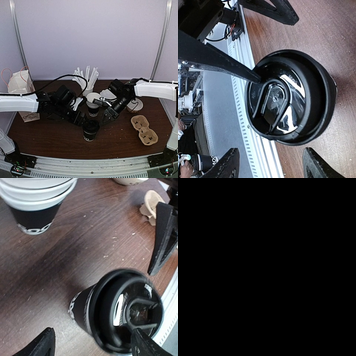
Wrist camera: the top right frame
Question: Distance from the jaw tips to the lid near (291, 96) along the approach axis, in centimeters?
Answer: 2.1 cm

Question: How far sideways must you move the gripper to be aligned with the lid near (291, 96), in centimeters?
Answer: right by 1.5 cm

Question: Along the gripper's own up/down axis, how far is the lid near (291, 96) from the gripper's pointing line, in centimeters?
Answer: up by 4.3 cm

